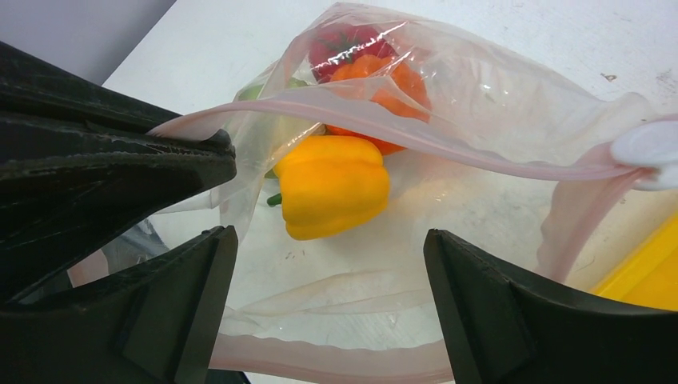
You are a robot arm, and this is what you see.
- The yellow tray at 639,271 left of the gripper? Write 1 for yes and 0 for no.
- 0
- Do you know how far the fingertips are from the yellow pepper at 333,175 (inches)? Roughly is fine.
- It measures 3 inches.
